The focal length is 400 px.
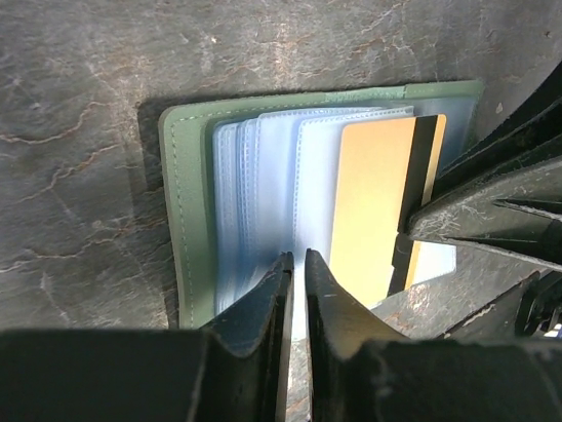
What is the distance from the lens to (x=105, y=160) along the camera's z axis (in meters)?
0.109

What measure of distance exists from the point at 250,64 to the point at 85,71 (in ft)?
0.152

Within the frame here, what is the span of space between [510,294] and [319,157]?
26.4 centimetres

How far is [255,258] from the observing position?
0.144m

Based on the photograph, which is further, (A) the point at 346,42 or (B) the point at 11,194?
(A) the point at 346,42

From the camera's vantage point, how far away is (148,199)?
0.119m

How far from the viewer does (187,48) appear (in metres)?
0.111

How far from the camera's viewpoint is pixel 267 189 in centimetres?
13.5

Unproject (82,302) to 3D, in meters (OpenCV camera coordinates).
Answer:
(-0.057, 0.026, 0.118)

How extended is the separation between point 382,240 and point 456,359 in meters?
0.144

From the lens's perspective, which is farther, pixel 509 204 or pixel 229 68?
pixel 509 204

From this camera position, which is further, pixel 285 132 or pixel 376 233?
pixel 376 233

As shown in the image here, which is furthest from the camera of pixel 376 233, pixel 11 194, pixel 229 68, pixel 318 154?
pixel 376 233

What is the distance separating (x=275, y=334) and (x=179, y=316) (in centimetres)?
6.3

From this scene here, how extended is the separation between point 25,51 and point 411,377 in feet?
0.337

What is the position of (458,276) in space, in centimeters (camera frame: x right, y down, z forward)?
(11.5, 4.3, 25.4)

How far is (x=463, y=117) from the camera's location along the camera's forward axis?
0.627 feet

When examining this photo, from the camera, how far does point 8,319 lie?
0.356ft

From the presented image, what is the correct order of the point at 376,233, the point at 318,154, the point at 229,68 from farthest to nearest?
1. the point at 376,233
2. the point at 318,154
3. the point at 229,68

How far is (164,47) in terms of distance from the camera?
0.108m

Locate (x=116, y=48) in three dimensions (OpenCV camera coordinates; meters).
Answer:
(-0.041, -0.040, 0.102)

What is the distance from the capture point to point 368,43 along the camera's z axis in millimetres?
147
